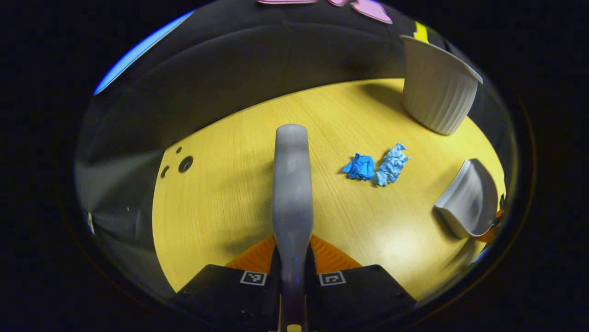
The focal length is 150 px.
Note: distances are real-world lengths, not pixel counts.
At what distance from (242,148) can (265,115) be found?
0.107 meters

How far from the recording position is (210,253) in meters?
0.167

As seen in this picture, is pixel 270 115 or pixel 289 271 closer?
pixel 289 271

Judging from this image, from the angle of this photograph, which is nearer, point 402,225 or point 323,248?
point 323,248

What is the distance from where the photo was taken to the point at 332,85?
1.150ft

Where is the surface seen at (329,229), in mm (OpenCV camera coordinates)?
(46, 89, 170)

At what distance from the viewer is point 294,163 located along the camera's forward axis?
0.130 metres

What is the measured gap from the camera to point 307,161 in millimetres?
136

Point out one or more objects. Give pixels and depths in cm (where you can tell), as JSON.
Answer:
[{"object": "crumpled dark blue paper", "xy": [359, 166], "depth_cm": 19.4}, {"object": "grey plastic dustpan", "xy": [467, 198]}, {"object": "white ribbed garbage bin", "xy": [437, 90]}, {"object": "grey plastic broom", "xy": [291, 184], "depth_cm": 12.1}, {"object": "crumpled light blue paper", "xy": [391, 164], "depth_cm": 19.1}, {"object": "yellow wooden table", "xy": [221, 203], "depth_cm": 21.3}]

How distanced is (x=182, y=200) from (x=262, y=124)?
24.8cm

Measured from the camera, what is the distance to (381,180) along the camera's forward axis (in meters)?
0.184

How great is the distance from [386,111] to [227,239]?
0.425 meters

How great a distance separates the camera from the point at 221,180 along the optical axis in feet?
0.775

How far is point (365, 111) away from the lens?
10.87 inches

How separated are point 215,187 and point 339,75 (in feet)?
1.412

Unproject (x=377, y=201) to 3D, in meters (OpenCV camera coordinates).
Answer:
(0.117, 0.053, 0.177)

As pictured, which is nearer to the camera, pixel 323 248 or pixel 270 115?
pixel 323 248

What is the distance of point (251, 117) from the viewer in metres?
0.320
